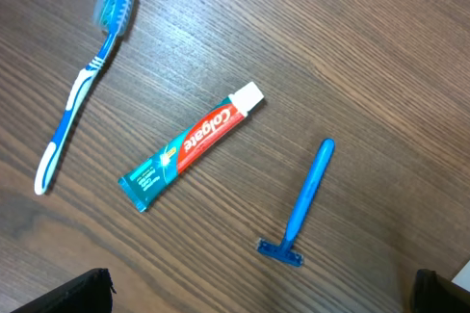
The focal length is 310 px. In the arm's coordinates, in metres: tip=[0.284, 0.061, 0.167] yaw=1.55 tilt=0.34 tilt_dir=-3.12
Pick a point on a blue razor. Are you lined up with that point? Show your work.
Blue razor: pixel (278, 251)
Spot straight below the gripper: (265, 190)
Offset right in the picture ~ 0.012 m
Offset up in the picture ~ -0.052 m
Picture right, in the arm's axes = (cos(yaw), sin(yaw)) = (cos(1.55), sin(1.55)) = (0.021, 1.000)
Picture up, in the arm's axes = (-sin(yaw), cos(yaw)) = (-1.000, 0.021)
Move = offset right * picture right + offset up * picture up = 0.012 * (0.021, 1.000) + (-0.052) * (-1.000, 0.021) = (0.052, 0.011) m
Target = tip + move = (0.284, 0.061) + (0.052, 0.011) = (0.336, 0.072) m
Distance to move = sqrt(0.052**2 + 0.011**2) = 0.053 m
Lined up (within 0.02 m)? 0.053 >= 0.02, so no
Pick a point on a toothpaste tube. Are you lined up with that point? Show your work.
Toothpaste tube: pixel (143, 183)
Spot straight below the gripper: (265, 190)
Offset right in the picture ~ -0.102 m
Offset up in the picture ~ 0.006 m
Picture right, in the arm's axes = (cos(yaw), sin(yaw)) = (cos(1.55), sin(1.55)) = (0.021, 1.000)
Picture up, in the arm's axes = (-sin(yaw), cos(yaw)) = (-1.000, 0.021)
Move = offset right * picture right + offset up * picture up = -0.102 * (0.021, 1.000) + 0.006 * (-1.000, 0.021) = (-0.008, -0.102) m
Target = tip + move = (0.284, 0.061) + (-0.008, -0.102) = (0.276, -0.041) m
Distance to move = sqrt((-0.008)**2 + (-0.102)**2) = 0.102 m
Lined up (within 0.02 m)? 0.102 >= 0.02, so no
